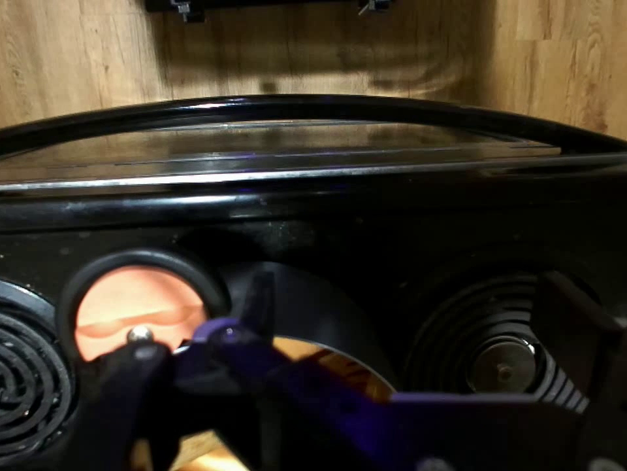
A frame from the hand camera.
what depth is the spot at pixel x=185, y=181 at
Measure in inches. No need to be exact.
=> 14
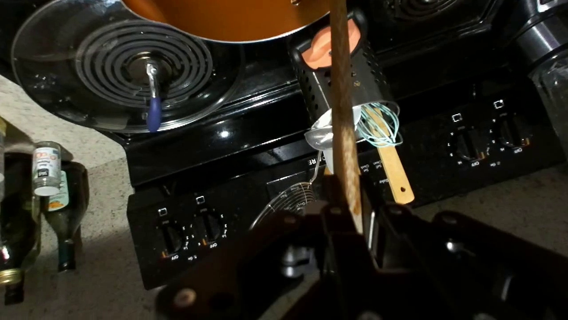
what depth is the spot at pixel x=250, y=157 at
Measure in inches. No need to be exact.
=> 25
